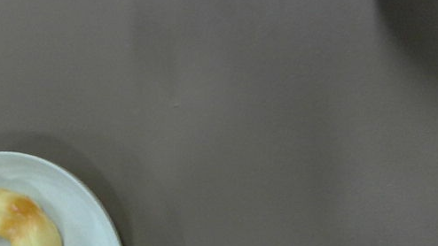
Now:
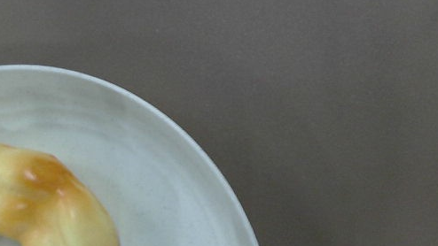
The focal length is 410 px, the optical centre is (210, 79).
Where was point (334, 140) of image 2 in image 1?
[177, 193]
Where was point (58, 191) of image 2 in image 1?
[29, 216]
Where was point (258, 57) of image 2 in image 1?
[138, 145]
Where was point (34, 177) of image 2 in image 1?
[16, 208]
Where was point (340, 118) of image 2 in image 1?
[179, 180]
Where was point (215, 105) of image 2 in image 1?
[115, 170]
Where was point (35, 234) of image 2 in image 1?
[17, 237]
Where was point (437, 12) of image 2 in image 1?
[231, 125]
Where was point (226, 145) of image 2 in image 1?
[121, 192]
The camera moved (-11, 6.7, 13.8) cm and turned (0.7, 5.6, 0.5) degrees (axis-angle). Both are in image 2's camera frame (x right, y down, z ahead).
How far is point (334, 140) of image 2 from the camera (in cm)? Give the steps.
Match in image 1: (177, 193)
Lens distortion: small
Without the rotation = (177, 193) rotated by (-0.7, -5.6, -0.5) degrees = (137, 200)
Shift in x = 137 - 334 = -197 px
Pixels from centre = 137 - 210 = -73 px
Depth = (focal length × move right - pixels from centre × move ahead) / shift = (410 × (-11) - (-73) × 13.8) / (-197) = (-4510 - (-1007.4)) / (-197) = -3502.6 / (-197) = 17.8 cm
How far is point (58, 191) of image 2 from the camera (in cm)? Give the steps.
Match in image 1: (29, 216)
Lens distortion: small
Without the rotation = (29, 216) rotated by (-0.7, -5.6, -0.5) degrees = (-21, 230)
Shift in x = -21 - 58 = -79 px
Pixels from centre = -21 - 210 = -231 px
Depth = (focal length × move right - pixels from centre × move ahead) / shift = (410 × (-11) - (-231) × 13.8) / (-79) = (-4510 - (-3187.8)) / (-79) = -1322.2 / (-79) = 16.7 cm
